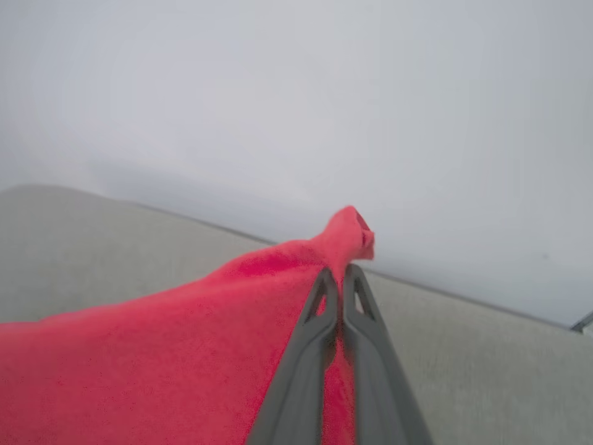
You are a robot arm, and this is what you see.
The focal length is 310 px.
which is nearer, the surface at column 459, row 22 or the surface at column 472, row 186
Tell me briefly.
The surface at column 459, row 22, I think.
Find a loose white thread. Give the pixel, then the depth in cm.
I don't see any loose white thread in this image.
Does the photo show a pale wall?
yes
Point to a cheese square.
There isn't a cheese square in this view.
